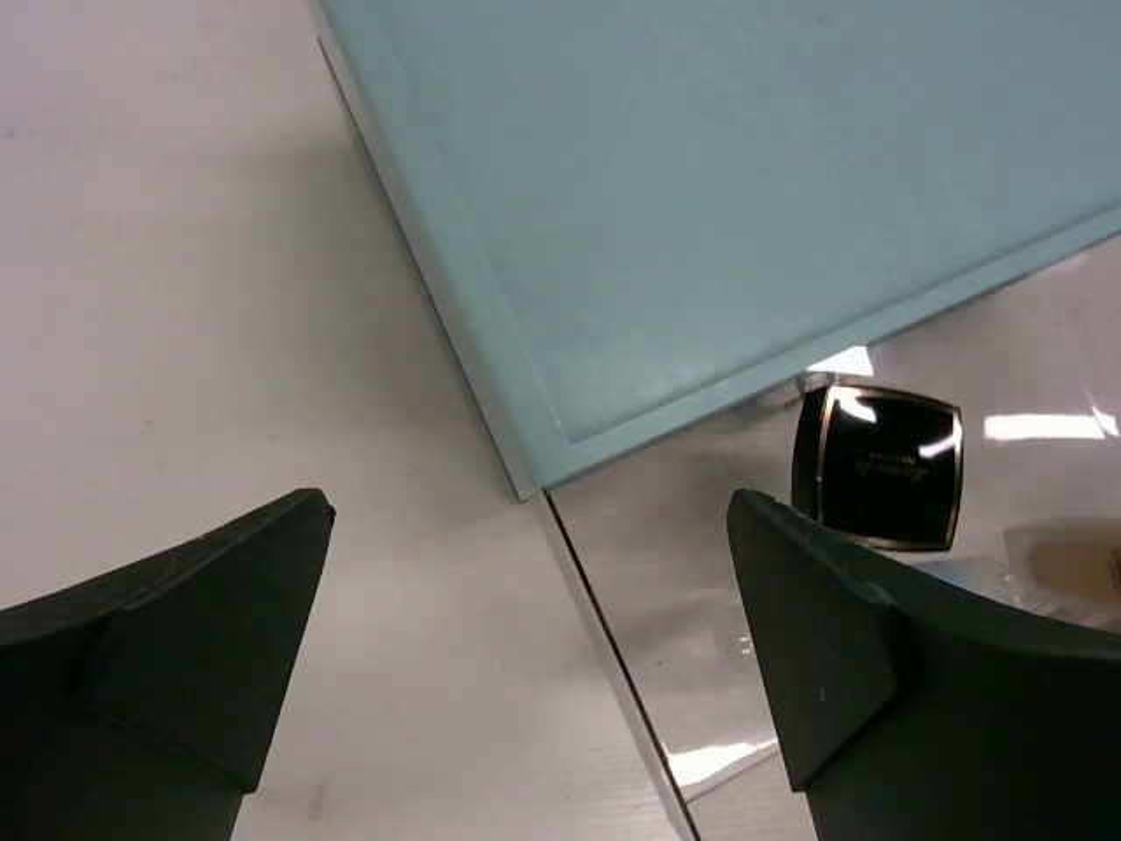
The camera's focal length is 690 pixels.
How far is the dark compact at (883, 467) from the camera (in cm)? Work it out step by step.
True size ~ 6.9 cm
Opposite edges: (795, 455), (960, 479)
Apparent size = sqrt((960 - 795)**2 + (479 - 455)**2) = 167 px
Distance = focal length * true size / apparent size = 690 * 6.9 / 167 = 28.5 cm
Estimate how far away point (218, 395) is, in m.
0.356
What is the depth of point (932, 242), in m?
0.234
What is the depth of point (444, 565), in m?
0.355
